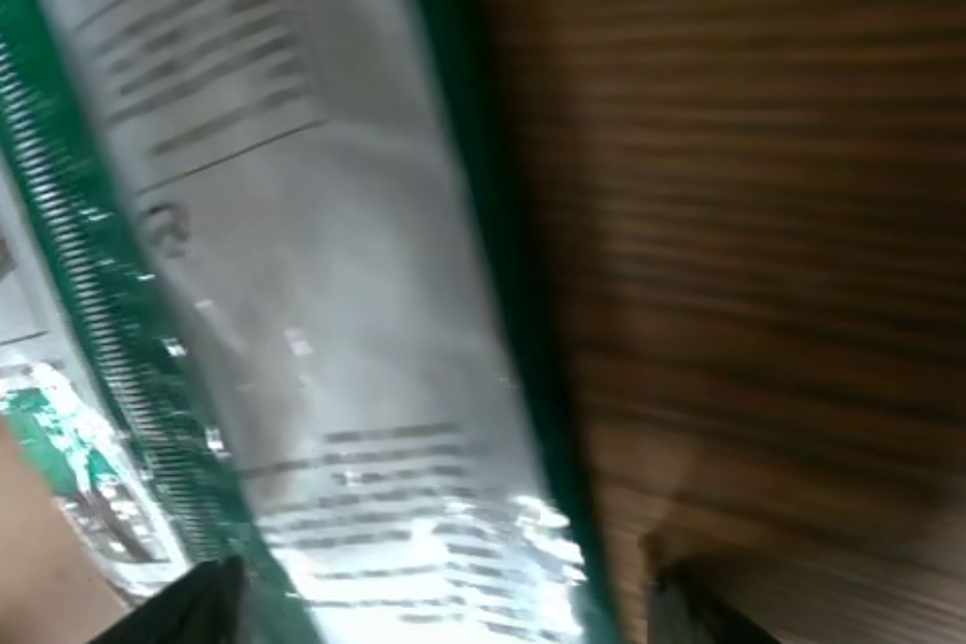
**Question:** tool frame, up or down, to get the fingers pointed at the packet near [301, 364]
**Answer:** Shift up.

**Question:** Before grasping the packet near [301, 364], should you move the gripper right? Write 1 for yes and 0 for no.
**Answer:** 0

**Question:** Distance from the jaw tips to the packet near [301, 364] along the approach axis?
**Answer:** About 0.024 m along the axis.

